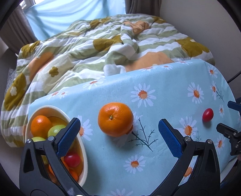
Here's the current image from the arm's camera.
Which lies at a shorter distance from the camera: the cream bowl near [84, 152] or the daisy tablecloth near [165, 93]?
It looks like the cream bowl is nearer.
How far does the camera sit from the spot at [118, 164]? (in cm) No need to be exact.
I'd say 13 centimeters.
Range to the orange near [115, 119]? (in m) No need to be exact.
That's 0.13 meters.
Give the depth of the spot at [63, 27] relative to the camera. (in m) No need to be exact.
The spot at [63, 27] sits about 0.86 meters away.
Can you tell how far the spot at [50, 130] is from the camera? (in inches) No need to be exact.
Around 5 inches.
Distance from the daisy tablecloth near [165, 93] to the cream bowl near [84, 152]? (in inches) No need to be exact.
roughly 8 inches
